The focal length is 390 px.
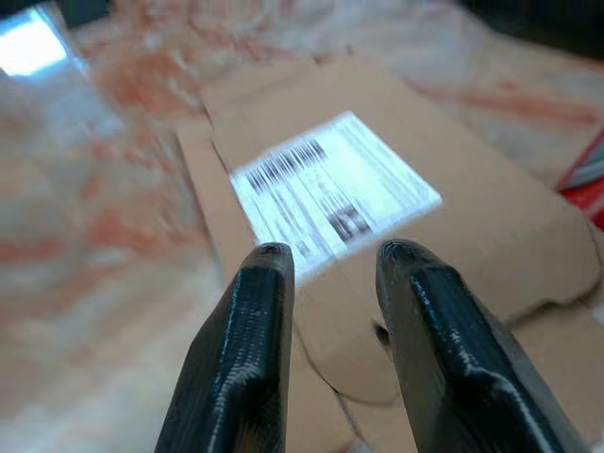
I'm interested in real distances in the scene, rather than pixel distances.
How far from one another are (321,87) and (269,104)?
0.04 meters

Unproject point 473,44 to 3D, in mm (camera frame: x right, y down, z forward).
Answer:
(134, -144, 307)

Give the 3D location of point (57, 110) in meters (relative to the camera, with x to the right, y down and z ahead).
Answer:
(-0.253, -0.117, 0.390)

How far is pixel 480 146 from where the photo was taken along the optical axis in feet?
0.77

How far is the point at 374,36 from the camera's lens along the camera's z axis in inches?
13.65

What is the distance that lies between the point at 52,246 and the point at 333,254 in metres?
0.20

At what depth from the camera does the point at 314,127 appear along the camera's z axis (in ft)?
0.91

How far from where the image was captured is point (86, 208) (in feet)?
0.91

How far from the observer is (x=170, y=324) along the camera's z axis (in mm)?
202

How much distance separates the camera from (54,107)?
39.9 centimetres

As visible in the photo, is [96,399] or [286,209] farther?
[286,209]

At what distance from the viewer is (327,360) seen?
170mm

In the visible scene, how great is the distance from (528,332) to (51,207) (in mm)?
316

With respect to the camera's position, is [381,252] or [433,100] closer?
[381,252]

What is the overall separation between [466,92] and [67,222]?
0.30 metres

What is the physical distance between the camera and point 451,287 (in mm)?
68

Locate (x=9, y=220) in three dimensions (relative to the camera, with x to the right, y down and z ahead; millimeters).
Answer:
(-223, -4, 289)

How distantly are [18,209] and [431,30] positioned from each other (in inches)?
14.50

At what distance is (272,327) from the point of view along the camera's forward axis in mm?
63

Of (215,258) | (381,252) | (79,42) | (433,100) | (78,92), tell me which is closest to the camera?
(381,252)

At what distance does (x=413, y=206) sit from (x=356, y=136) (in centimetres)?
7.3

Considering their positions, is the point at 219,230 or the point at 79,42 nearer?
the point at 219,230

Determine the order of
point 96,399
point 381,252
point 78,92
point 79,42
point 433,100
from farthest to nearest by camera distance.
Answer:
1. point 79,42
2. point 78,92
3. point 433,100
4. point 96,399
5. point 381,252
